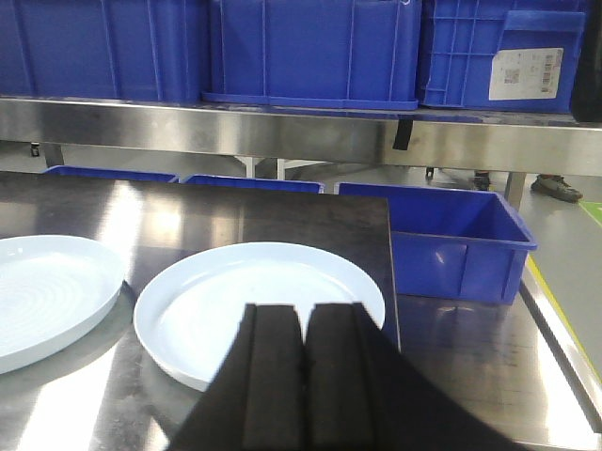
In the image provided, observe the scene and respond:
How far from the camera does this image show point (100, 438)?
0.261 meters

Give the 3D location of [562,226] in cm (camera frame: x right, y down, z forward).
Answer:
(115.9, 8.1, 208.5)

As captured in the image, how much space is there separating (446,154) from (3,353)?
48.9cm

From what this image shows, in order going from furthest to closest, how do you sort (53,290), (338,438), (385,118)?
(385,118) > (53,290) > (338,438)

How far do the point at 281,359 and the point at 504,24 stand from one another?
722mm

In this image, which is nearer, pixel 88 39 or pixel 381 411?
pixel 381 411

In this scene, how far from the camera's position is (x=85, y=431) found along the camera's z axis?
10.40 inches

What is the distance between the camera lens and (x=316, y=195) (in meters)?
0.611

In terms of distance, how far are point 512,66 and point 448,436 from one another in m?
0.745

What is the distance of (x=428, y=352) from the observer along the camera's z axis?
96.7 cm

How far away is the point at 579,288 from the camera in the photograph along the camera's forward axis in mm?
1654

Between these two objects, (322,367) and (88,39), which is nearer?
(322,367)

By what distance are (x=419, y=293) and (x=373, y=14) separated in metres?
0.691

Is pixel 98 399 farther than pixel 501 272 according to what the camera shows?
No

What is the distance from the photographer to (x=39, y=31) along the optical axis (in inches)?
26.32

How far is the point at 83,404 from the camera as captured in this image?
0.926ft

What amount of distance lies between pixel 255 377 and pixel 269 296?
308mm

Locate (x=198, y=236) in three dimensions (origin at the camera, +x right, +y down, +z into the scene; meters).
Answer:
(-0.110, 0.030, 0.499)

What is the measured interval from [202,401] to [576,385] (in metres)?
0.983

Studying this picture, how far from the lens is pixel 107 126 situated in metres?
0.632

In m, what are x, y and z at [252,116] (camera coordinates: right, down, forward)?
(-0.062, -0.118, 0.593)

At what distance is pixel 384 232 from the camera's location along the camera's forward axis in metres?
0.511

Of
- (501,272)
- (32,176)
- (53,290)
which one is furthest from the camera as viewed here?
(501,272)
